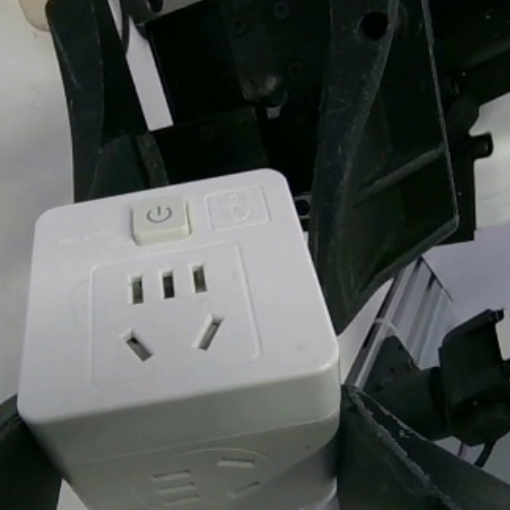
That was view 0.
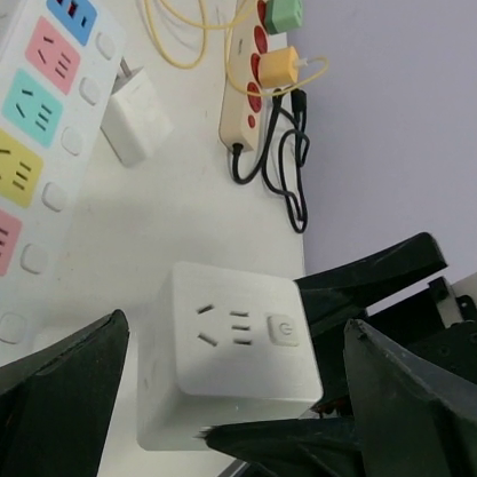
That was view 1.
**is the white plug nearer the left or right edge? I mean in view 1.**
left

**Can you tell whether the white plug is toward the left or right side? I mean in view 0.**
left

